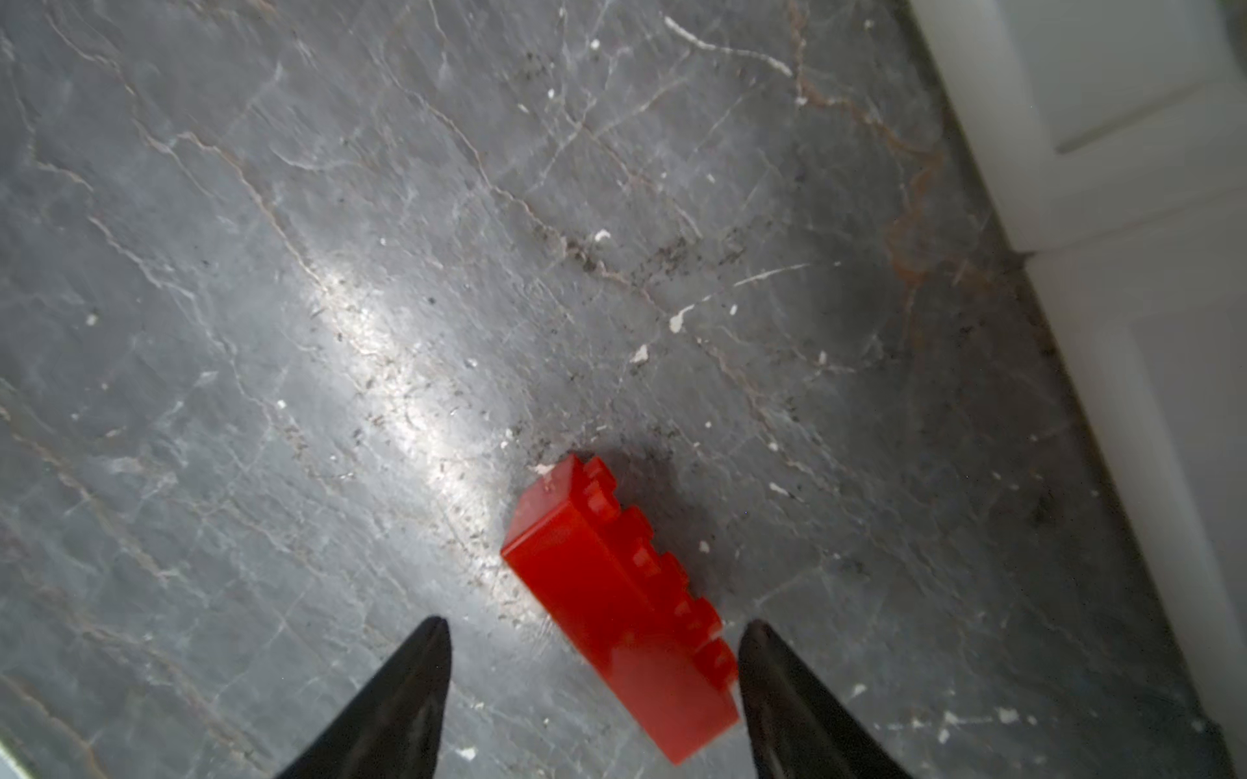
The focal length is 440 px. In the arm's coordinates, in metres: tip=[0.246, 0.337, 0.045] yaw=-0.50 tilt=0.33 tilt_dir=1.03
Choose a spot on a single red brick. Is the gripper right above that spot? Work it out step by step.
Single red brick: at (621, 607)
Where the gripper would land: (607, 639)
Gap right in the image ≈ 0.003 m
Gap up in the image ≈ 0.007 m
Image right, in the arm's axes = (cos(yaw), sin(yaw)) = (cos(-0.50), sin(-0.50)) = (0.878, -0.479)
Image up, in the arm's axes = (-sin(yaw), cos(yaw)) = (0.479, 0.878)
Move = gap right × image right + gap up × image up = 0.003 × (0.878, -0.479) + 0.007 × (0.479, 0.878) = (0.006, 0.005) m
New position = tip + move = (0.246, 0.337) + (0.006, 0.005) = (0.252, 0.342) m
Distance to move = √(0.006² + 0.005²) = 0.008 m
Lined up (within 0.02 m)? 0.008 < 0.02, so yes
